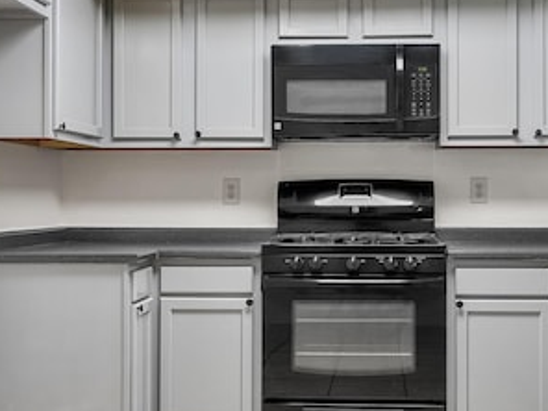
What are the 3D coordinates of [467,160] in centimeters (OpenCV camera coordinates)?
(97, -23, 340)

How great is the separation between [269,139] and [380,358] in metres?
1.12

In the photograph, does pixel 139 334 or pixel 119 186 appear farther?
pixel 119 186

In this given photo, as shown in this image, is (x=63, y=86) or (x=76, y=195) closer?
(x=63, y=86)

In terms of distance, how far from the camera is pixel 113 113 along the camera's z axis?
333 centimetres

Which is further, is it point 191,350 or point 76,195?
point 76,195

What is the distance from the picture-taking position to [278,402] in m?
2.93

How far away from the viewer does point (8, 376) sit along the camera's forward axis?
276cm

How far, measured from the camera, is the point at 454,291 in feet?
9.43

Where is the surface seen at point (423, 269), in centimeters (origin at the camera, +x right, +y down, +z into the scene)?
(63, 27, 286)

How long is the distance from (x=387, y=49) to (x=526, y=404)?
1667 millimetres

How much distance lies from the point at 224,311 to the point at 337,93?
111 cm

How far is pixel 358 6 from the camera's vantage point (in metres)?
3.20

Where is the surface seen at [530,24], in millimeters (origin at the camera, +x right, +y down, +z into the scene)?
(1181, -831, 3102)

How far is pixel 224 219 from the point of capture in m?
3.54

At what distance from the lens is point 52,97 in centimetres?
279

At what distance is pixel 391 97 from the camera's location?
312 cm

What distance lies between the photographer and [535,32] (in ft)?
10.2

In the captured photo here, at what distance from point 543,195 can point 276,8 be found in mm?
1593

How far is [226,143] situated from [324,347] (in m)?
1.06

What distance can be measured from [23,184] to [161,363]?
1.02 metres
